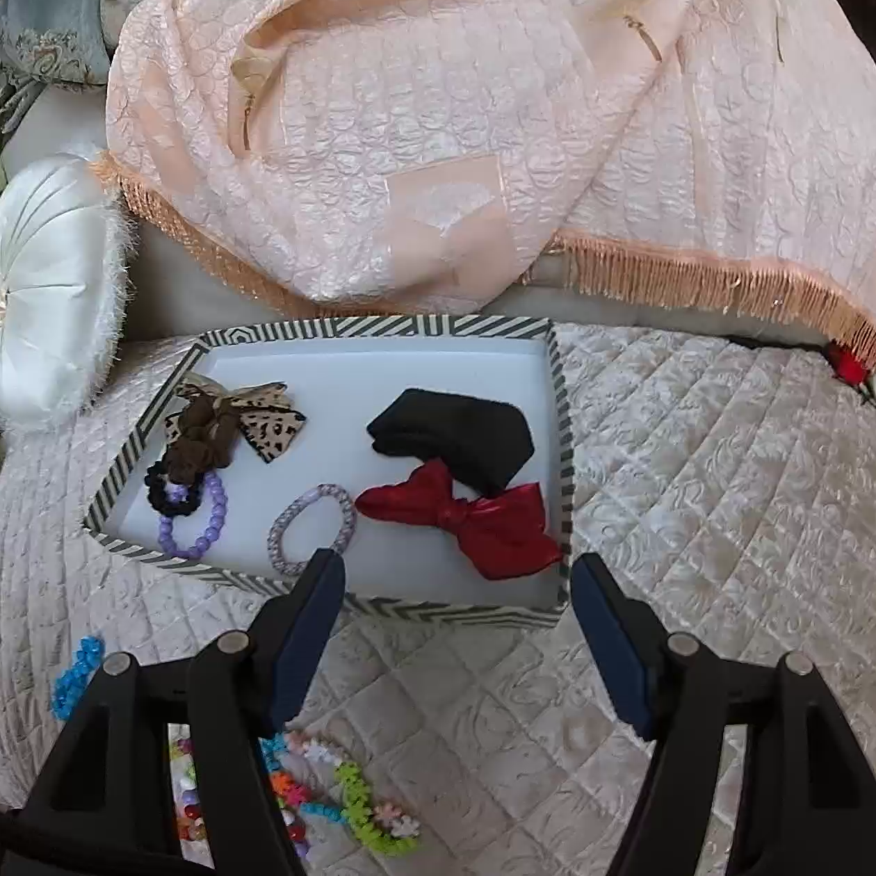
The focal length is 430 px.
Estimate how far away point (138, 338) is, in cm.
48.3
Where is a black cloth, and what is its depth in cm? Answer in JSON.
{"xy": [482, 438], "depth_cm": 24.3}
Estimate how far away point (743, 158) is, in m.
0.224
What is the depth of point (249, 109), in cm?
27.7
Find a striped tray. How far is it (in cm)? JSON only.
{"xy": [119, 488], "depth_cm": 25.9}
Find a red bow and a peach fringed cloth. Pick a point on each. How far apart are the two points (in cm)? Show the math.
Red bow: at (498, 532), depth ≈ 21.5 cm
Peach fringed cloth: at (366, 140), depth ≈ 29.3 cm
Gap in the image plane ≈ 32.5 cm
Depth gap = 29.3 − 21.5 = 7.8 cm
Total distance = √(gap in the image plane² + depth gap²) = √(32.5² + 7.8²) = 33.4 cm
